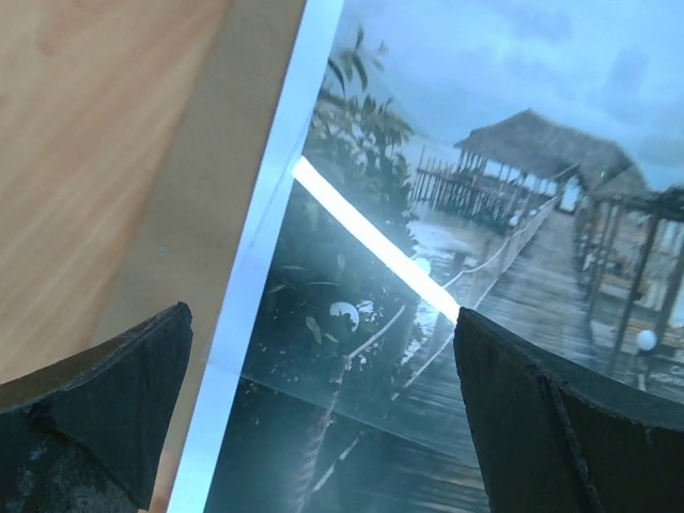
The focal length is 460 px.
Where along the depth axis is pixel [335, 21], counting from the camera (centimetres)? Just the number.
21.7
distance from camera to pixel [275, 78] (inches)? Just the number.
8.4
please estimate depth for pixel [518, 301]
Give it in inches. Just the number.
9.8
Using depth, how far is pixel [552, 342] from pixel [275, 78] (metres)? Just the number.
0.199
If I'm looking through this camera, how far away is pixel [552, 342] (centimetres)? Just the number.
25.5
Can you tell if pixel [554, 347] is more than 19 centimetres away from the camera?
Yes.
